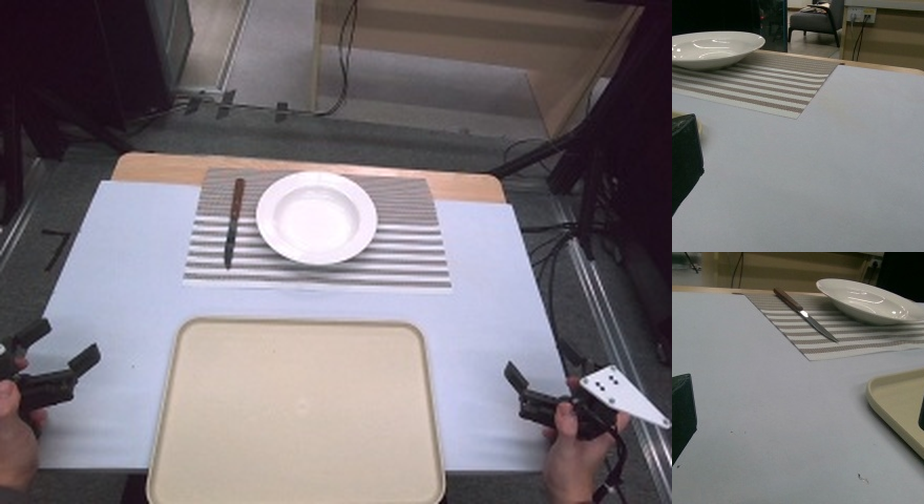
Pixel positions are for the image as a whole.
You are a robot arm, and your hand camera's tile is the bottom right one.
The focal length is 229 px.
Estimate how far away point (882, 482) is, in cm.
15.6
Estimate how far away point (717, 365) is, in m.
0.229
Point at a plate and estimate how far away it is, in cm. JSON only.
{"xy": [869, 301], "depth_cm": 48.9}
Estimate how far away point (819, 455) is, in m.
0.165
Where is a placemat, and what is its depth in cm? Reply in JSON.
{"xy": [876, 339], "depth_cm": 36.2}
